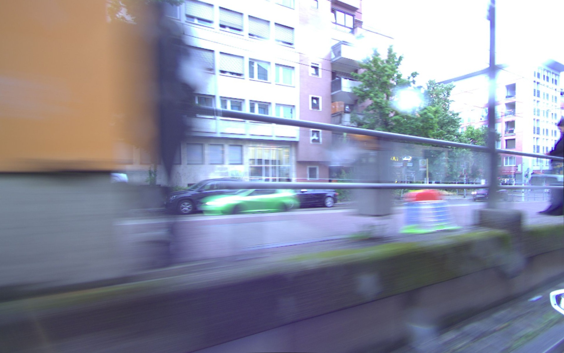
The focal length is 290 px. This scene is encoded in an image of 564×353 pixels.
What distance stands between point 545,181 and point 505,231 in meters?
2.95

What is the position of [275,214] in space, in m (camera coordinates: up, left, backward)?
(-0.48, 0.12, -4.03)

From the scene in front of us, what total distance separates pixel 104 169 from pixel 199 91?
78 centimetres

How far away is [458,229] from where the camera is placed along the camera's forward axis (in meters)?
3.15

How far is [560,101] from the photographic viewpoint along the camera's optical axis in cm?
5492

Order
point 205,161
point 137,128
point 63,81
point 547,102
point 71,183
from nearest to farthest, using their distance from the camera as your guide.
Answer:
point 63,81, point 71,183, point 205,161, point 137,128, point 547,102

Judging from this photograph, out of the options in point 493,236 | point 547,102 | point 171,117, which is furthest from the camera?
point 547,102

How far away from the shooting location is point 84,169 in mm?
1383

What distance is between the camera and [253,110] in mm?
1873

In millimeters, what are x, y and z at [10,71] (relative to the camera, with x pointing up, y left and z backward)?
(377, 1007, -1063)

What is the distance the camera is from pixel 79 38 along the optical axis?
1204mm

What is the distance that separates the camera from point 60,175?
1235 mm

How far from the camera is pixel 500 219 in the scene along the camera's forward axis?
320cm

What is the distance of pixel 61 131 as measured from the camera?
1.22 m

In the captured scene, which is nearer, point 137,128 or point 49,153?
point 49,153

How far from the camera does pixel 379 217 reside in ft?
8.31

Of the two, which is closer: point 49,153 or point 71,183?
point 49,153

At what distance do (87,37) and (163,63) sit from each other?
1.12 feet

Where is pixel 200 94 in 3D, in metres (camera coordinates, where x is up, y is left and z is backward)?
(0.55, 0.57, -1.97)

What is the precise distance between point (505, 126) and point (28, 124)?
64.7m

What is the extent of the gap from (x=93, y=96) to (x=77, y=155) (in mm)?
263

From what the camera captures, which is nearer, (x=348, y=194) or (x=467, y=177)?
(x=348, y=194)

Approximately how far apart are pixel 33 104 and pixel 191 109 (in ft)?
2.85
